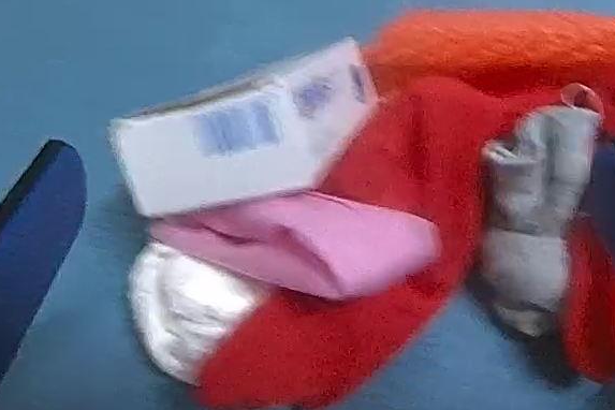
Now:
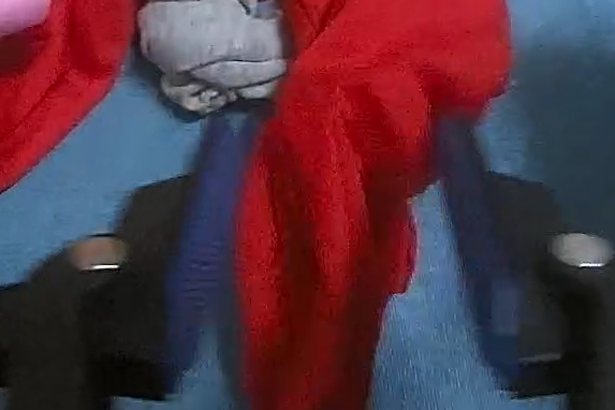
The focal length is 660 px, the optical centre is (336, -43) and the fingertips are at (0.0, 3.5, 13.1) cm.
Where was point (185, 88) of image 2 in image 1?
[522, 313]
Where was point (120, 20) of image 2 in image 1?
[464, 243]
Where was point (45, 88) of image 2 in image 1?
[389, 310]
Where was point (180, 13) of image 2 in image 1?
[535, 248]
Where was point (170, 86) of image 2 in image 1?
[505, 308]
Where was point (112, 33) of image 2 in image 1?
[454, 255]
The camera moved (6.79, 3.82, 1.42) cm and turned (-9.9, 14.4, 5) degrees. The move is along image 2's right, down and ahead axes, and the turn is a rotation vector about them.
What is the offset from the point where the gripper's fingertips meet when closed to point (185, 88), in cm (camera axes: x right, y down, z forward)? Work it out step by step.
In image 1: (522, 313)
Lens distortion: too large to triangulate
Depth ≈ 19.9 cm
Right of the camera ≈ -4.7 cm
Down from the camera ≈ 4.1 cm
Offset = (right, down, depth) − fingertips = (-4.7, 4.1, 19.9) − (0.0, 3.5, 13.1) = (-4.7, 0.6, 6.8) cm
Between the fingers? no
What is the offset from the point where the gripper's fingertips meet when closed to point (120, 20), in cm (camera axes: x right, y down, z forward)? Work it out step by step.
In image 1: (464, 243)
Lens distortion: too large to triangulate
Depth ≈ 21.1 cm
Right of the camera ≈ -7.2 cm
Down from the camera ≈ 2.1 cm
Offset = (right, down, depth) − fingertips = (-7.2, 2.1, 21.1) − (0.0, 3.5, 13.1) = (-7.2, -1.4, 8.0) cm
Between the fingers? no
